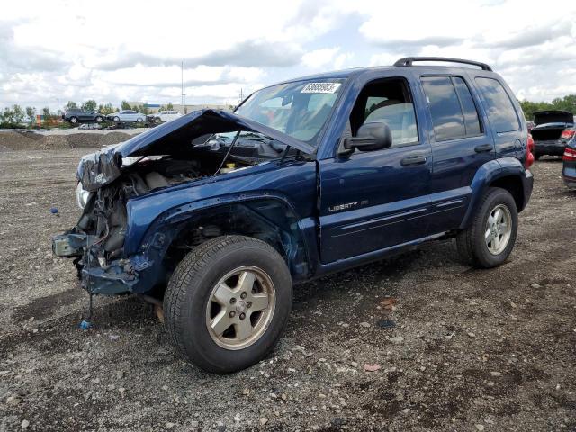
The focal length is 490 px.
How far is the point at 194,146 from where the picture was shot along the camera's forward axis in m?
4.16

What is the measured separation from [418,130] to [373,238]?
1057 mm

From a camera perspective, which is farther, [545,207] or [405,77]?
[545,207]

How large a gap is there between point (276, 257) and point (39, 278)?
3.16 metres

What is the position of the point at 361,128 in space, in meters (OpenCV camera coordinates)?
(0.53, -0.63, 3.52)

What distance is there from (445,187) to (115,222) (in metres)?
2.80

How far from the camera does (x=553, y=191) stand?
10.4 meters

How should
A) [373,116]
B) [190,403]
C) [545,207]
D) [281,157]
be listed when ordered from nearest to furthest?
[190,403], [281,157], [373,116], [545,207]

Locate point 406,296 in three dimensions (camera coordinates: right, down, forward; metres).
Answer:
(1.08, 0.74, 4.48)

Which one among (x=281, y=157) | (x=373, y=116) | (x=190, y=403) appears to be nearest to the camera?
(x=190, y=403)

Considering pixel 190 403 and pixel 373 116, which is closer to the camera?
pixel 190 403

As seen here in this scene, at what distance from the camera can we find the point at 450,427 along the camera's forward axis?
2621 millimetres

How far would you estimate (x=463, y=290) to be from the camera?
4.59m

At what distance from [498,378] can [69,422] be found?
2.57 metres

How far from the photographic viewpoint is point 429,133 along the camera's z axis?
4.27 m

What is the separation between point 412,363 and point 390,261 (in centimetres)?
226

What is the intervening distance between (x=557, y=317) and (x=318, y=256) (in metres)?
2.07

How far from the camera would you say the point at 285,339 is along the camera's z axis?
3656 millimetres

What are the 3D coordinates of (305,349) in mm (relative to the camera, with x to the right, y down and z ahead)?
(125, 953, 3498)

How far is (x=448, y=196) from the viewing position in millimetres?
4422

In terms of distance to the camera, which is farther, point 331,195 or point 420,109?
point 420,109

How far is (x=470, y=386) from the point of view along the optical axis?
3006 mm

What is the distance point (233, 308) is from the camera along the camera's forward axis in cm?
312
